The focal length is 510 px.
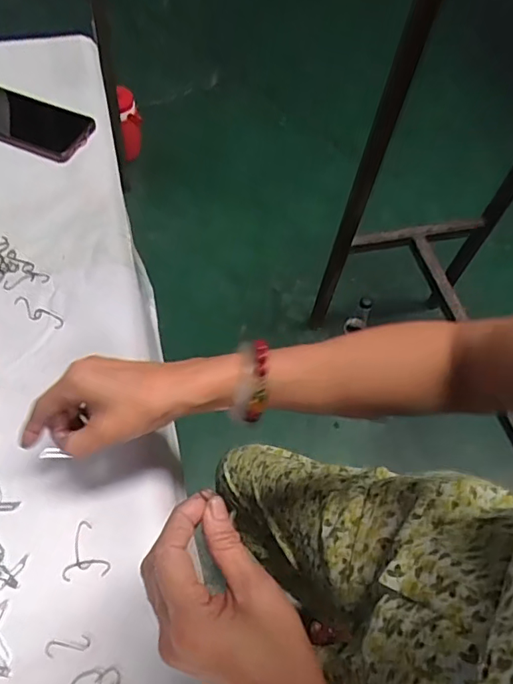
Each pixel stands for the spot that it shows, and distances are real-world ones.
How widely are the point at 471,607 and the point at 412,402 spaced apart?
0.150 metres

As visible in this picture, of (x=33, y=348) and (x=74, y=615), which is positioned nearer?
(x=74, y=615)

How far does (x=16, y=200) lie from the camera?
59.5cm

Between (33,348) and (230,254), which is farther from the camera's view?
(230,254)

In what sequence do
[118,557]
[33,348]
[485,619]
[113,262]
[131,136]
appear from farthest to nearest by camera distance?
[131,136] → [113,262] → [33,348] → [118,557] → [485,619]

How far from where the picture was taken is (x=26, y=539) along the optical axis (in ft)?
1.303

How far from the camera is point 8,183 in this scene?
1.996ft

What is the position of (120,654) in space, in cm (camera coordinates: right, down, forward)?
(-10.1, 23.3, 35.8)

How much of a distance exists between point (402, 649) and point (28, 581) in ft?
0.961

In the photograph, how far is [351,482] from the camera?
597 mm

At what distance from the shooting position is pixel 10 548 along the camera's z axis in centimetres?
39.2

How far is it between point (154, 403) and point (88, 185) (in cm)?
37.6

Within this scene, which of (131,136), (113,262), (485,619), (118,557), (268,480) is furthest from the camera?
(131,136)

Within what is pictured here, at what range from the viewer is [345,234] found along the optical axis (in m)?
1.339

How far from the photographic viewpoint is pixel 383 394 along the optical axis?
39.0cm

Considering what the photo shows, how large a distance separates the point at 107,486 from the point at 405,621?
0.263 m

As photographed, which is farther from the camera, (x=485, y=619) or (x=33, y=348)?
(x=33, y=348)

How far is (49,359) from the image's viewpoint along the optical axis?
49.0cm

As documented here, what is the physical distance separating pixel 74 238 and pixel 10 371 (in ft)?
0.565

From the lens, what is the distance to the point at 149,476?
0.432m

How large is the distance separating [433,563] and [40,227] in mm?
519

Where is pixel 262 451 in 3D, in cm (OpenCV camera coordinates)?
(0.8, 16.1, 73.8)

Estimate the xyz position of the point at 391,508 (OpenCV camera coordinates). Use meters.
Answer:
(0.138, 0.171, 0.521)
